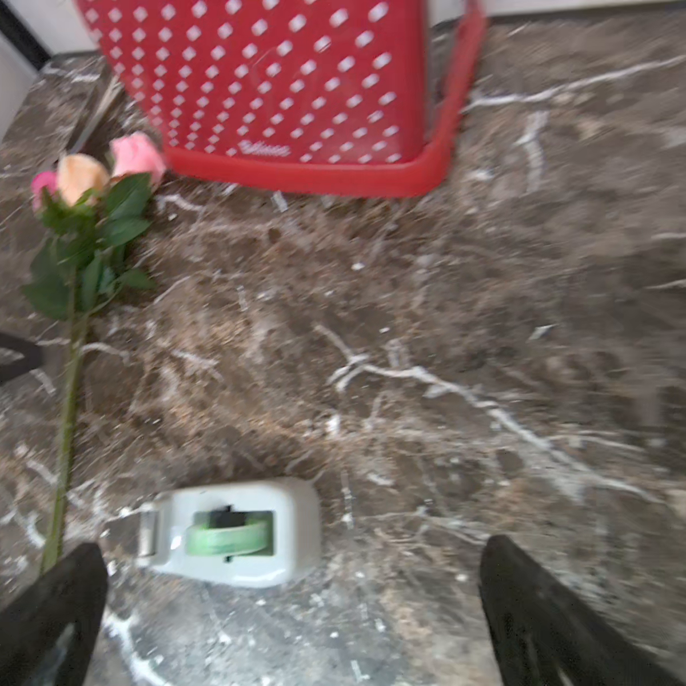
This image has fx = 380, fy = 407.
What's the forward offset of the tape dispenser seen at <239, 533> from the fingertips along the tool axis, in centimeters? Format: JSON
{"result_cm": 9.0}
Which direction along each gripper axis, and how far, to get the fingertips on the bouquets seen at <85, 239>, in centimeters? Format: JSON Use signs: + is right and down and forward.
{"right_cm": -21.0, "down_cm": -0.2, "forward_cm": 32.1}
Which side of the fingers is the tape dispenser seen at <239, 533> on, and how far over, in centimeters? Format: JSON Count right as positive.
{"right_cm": -3.2}
